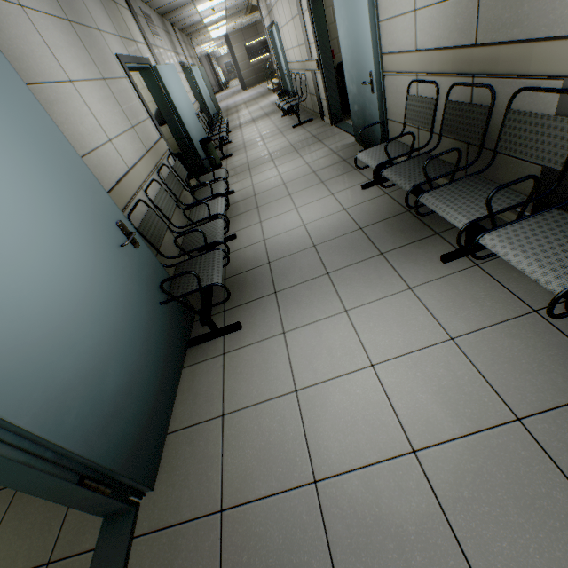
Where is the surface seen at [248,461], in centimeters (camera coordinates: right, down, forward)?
(-19, 98, 157)

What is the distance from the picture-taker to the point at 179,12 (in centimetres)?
861

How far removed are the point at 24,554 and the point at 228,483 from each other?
124cm

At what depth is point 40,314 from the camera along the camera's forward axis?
1.26 m

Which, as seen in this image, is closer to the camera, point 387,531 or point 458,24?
point 387,531

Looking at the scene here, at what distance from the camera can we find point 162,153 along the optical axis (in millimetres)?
3914

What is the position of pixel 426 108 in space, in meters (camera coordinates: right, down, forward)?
(1.33, -1.64, 2.66)

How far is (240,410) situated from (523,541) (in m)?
1.40

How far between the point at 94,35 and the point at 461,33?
12.3 feet

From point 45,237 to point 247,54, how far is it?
2418 centimetres

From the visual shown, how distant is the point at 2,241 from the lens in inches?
47.3

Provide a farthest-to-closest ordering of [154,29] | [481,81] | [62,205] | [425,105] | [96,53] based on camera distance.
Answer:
[154,29], [96,53], [425,105], [481,81], [62,205]

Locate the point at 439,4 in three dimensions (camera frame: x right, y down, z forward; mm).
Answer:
(1213, -2173, 2211)

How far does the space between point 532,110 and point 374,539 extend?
2.54 meters

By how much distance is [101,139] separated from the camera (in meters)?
2.57

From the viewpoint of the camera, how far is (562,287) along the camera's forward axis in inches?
48.9

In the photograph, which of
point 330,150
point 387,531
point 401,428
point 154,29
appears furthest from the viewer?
point 154,29

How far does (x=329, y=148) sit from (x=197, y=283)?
4024 mm

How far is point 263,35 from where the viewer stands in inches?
760

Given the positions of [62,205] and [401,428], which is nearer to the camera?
[401,428]

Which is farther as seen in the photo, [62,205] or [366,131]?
[366,131]

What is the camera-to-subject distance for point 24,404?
110 cm

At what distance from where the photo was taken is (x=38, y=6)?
2.34 m
